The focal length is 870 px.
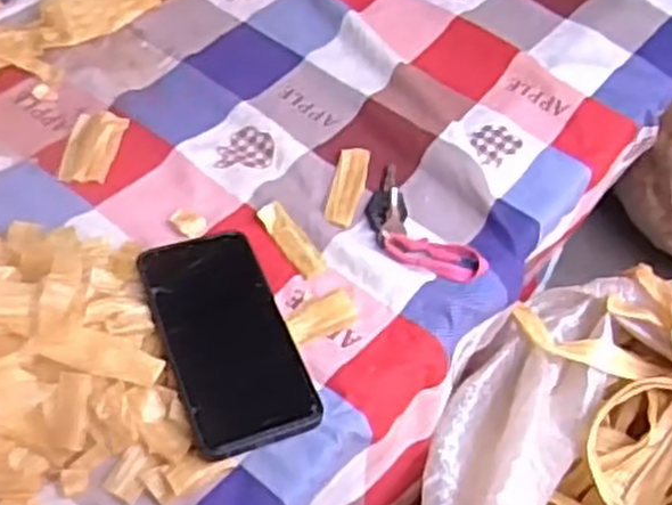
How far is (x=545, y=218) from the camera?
64.9 centimetres

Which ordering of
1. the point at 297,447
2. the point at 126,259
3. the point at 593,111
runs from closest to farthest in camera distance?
the point at 297,447 → the point at 126,259 → the point at 593,111

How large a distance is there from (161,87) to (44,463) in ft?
1.018

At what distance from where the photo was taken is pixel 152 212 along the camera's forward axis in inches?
24.96

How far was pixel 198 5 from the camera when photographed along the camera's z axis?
77.2 cm

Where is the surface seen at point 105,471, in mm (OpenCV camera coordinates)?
(-132, 126, 520)

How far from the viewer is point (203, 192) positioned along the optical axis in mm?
647

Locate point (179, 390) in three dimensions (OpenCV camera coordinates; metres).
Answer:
(-0.092, 0.082, 0.529)

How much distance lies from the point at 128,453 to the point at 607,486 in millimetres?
367

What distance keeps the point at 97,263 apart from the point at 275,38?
10.61 inches

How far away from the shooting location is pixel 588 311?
28.39 inches

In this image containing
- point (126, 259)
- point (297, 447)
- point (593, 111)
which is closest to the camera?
point (297, 447)

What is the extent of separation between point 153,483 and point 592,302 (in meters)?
0.397

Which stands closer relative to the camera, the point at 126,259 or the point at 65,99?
the point at 126,259

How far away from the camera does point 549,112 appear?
0.698m

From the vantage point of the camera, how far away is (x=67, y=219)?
0.627 m

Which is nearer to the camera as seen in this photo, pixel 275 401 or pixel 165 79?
pixel 275 401

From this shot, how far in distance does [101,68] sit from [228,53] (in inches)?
4.02

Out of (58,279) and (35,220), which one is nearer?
(58,279)

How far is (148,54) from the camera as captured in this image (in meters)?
0.738

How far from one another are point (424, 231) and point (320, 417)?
16.2 centimetres

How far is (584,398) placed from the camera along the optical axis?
69.1cm

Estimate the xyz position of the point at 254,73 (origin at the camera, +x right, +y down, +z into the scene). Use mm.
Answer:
(-67, -148, 725)
